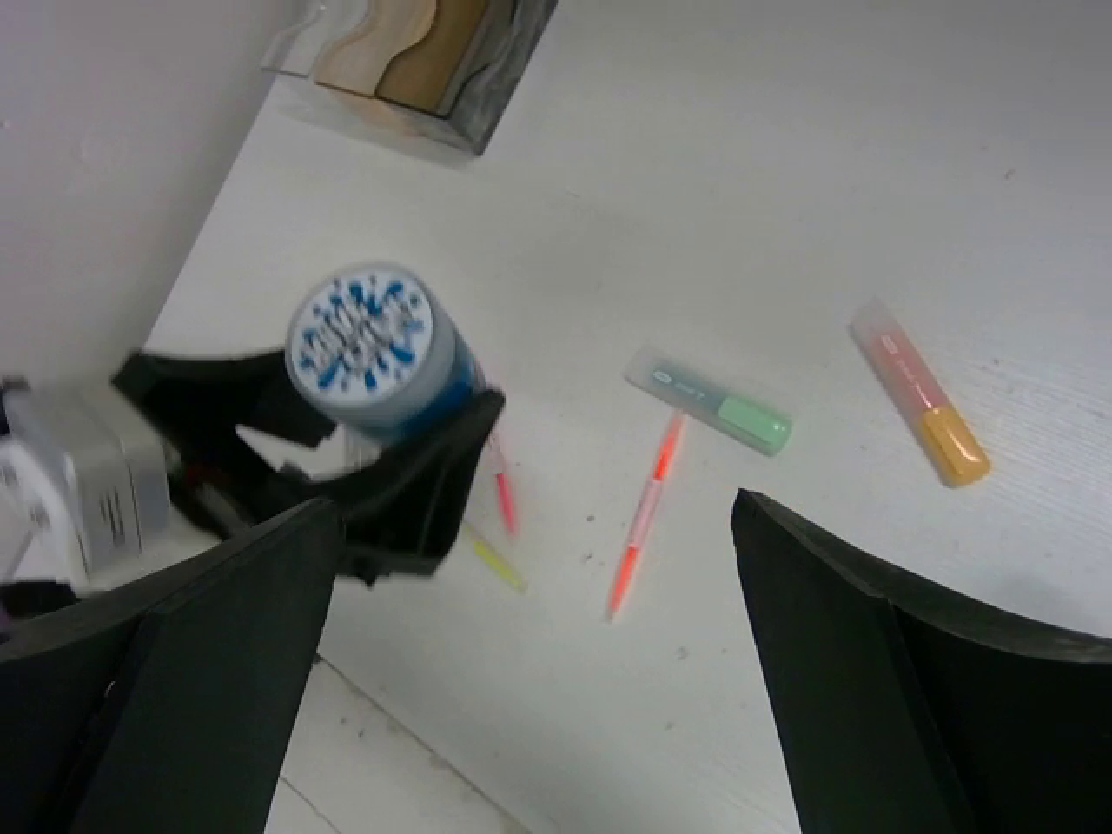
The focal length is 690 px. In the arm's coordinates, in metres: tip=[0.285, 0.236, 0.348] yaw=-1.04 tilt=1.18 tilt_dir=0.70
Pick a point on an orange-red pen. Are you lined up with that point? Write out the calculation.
Orange-red pen: at (638, 530)
Where the gripper would land if lowered vertically: (755, 575)
Error right in the image ~ -0.074 m
Error up in the image ~ 0.032 m
Image right, in the arm's axes = (cos(yaw), sin(yaw)) = (cos(-1.04), sin(-1.04)) = (0.506, -0.862)
Image up, in the arm's axes = (-sin(yaw), cos(yaw)) = (0.862, 0.506)
Move = error right * image right + error up * image up = -0.074 * (0.506, -0.862) + 0.032 * (0.862, 0.506) = (-0.010, 0.080) m
New position = tip + move = (0.285, 0.236) + (-0.010, 0.080) = (0.275, 0.316) m
Length of the move = sqrt((-0.010)**2 + 0.080**2) = 0.081 m
Lined up (within 0.02 m)? 0.081 >= 0.02, so no
